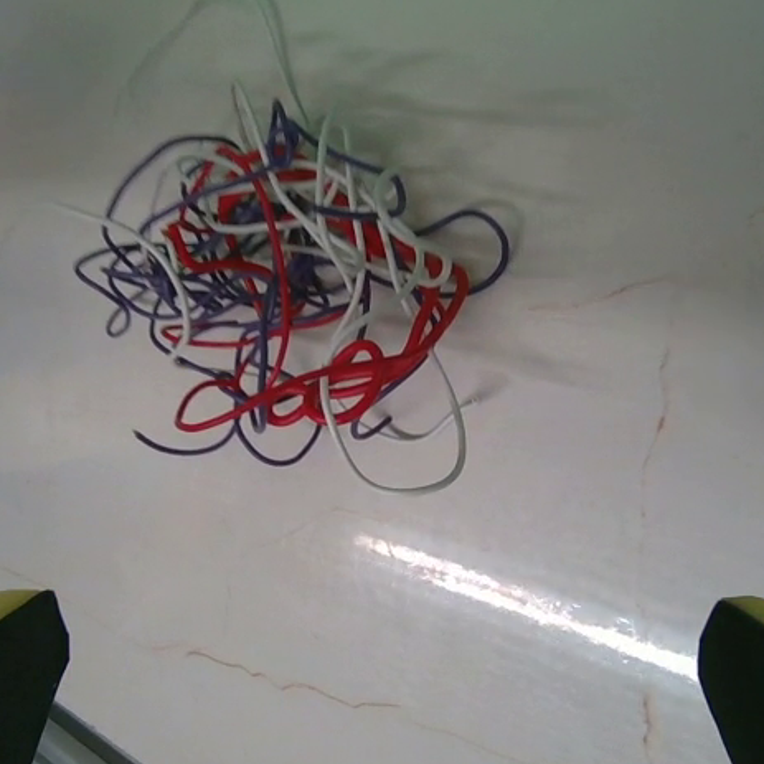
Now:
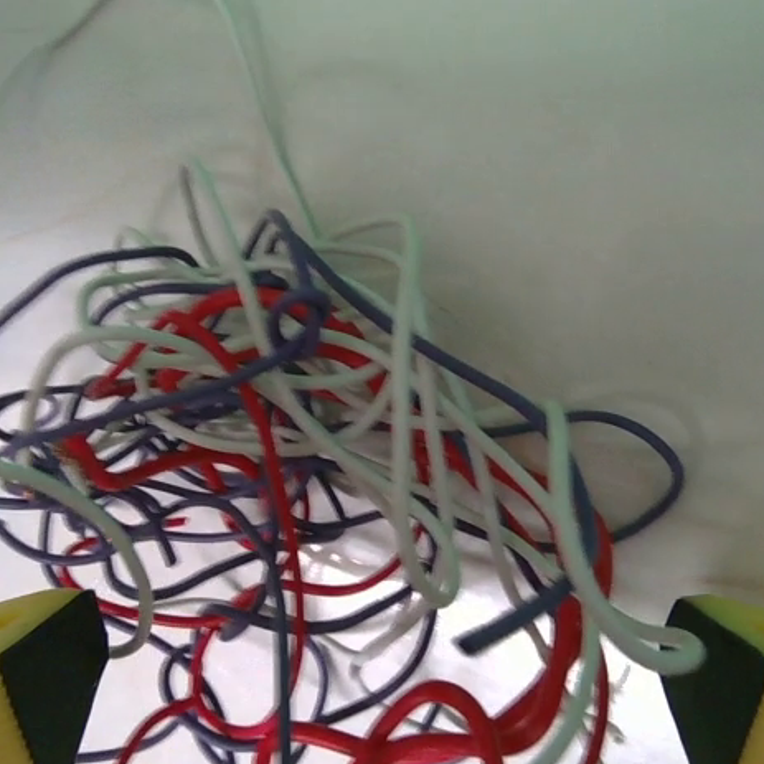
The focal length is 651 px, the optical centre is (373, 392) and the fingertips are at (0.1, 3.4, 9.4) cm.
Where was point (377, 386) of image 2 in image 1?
[328, 191]
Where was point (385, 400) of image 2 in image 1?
[333, 193]
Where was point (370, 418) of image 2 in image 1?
[325, 204]
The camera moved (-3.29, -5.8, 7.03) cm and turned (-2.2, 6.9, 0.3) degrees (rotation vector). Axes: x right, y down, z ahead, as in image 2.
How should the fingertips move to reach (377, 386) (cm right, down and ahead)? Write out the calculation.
Same point in image 1: (328, 191)
Lens distortion: small
Corrected for the turn = (328, 191) rotated by (2.2, -6.9, -0.3) degrees = (246, 160)
Parallax in y = 160 - 386 = -226 px
Pixels from centre = 160 - 392 = -232 px
Depth = (focal length · move down - pixels from centre · move ahead) / parallax = (651 · (-5.8) - (-232) · 7.03) / (-226) = (-3775.8 - (-1630.96)) / (-226) = -2144.84 / (-226) = 9.5 cm
Right of the camera = (x - centre x) · depth / focal length = (377 - 373) · 9.5 / 651 = 0.1 cm
Down from the camera = (y - centre y) · depth / focal length = (386 - 392) · 9.5 / 651 = -0.1 cm
Offset = (right, down, depth) - fingertips = (0.1, -0.1, 9.5) - (0.1, 3.4, 9.4) = (0.0, -3.5, 0.1) cm
Between the fingers? no
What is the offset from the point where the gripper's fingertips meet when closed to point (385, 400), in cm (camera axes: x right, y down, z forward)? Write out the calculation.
Same point in image 1: (333, 193)
Lens distortion: small
Corrected for the turn = (333, 193) rotated by (2.2, -6.9, -0.3) degrees = (251, 162)
Parallax in y = 162 - 400 = -238 px
Pixels from centre = 162 - 392 = -230 px
Depth = (focal length · move down - pixels from centre · move ahead) / parallax = (651 · (-5.8) - (-230) · 7.03) / (-238) = (-3775.8 - (-1616.9)) / (-238) = -2158.9 / (-238) = 9.1 cm
Right of the camera = (x - centre x) · depth / focal length = (385 - 373) · 9.1 / 651 = 0.2 cm
Down from the camera = (y - centre y) · depth / focal length = (400 - 392) · 9.1 / 651 = 0.1 cm
Offset = (right, down, depth) - fingertips = (0.2, 0.1, 9.1) - (0.1, 3.4, 9.4) = (0.1, -3.3, -0.3) cm
Between the fingers? no
